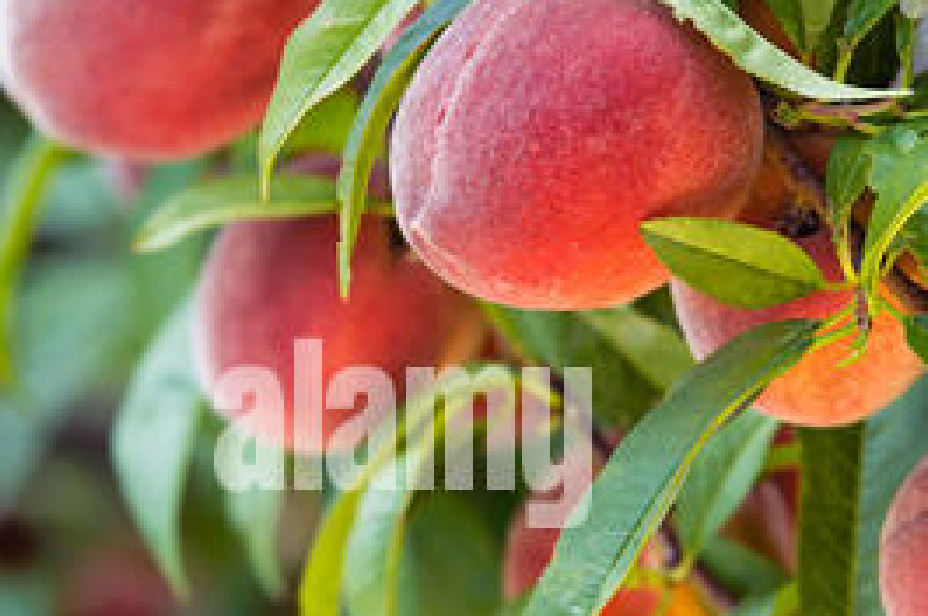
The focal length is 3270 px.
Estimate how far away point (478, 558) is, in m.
0.864
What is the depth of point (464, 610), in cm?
87.6
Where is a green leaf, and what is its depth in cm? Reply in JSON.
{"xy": [618, 547], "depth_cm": 63.0}
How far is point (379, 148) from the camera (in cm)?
67.4
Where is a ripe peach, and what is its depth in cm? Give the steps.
Pixel: (565, 138)
Edge pixels: (404, 229), (723, 57)
Size in the image = √((723 - 404)² + (229 - 57)²) = 362 px
Real size ≈ 7.1 cm
Depth = focal length · real size / size in the image = 3270 · 7.1 / 362 = 64.1 cm
